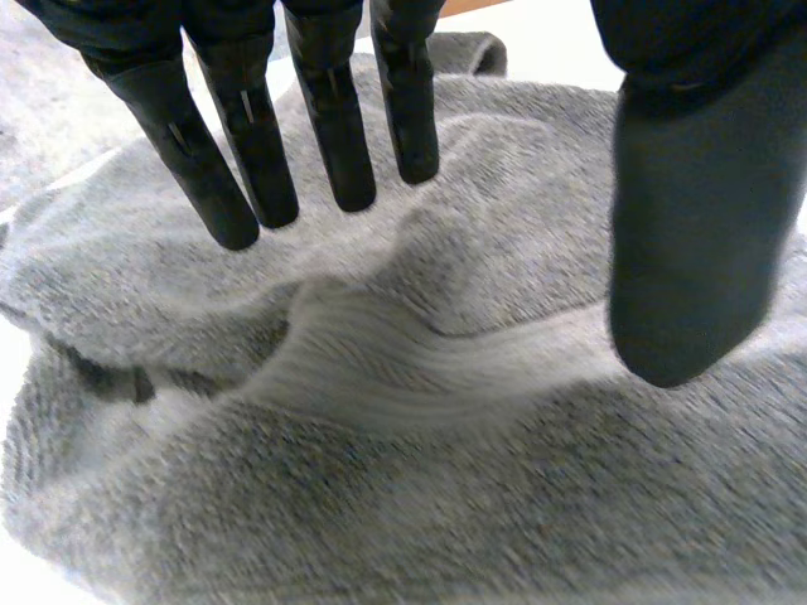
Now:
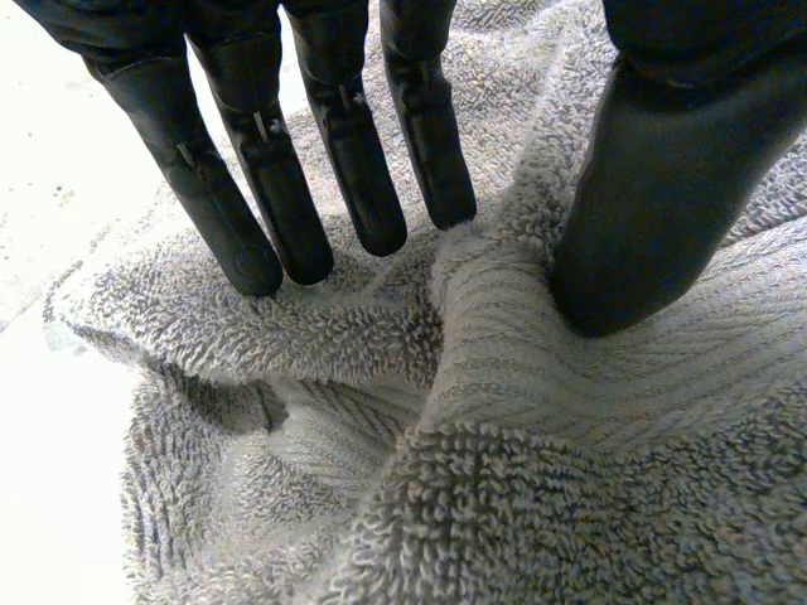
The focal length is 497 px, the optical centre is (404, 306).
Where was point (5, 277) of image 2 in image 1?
out of view
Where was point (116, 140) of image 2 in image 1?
[71, 96]
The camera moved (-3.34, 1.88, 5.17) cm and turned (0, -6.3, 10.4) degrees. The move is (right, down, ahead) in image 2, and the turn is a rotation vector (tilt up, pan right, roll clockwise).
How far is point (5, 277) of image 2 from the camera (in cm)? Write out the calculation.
Same point in image 1: out of view, so can't triangulate
Estimated depth ≈ 57.0 cm
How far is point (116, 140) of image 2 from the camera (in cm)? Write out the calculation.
Same point in image 1: (71, 96)
Lens distortion: small
Without the rotation = (71, 96) rotated by (0, 6.3, -10.4) degrees = (115, 165)
Disparity in y = 165 − 140 = 25 px
Pixels from centre = 165 − 306 = -141 px
Depth = (focal length × move down − pixels from centre × move ahead) / disparity = (497 × 1.88 − (-141) × 5.17) / 25 = (934.36 − (-728.97)) / 25 = 1663.33 / 25 = 66.5 cm
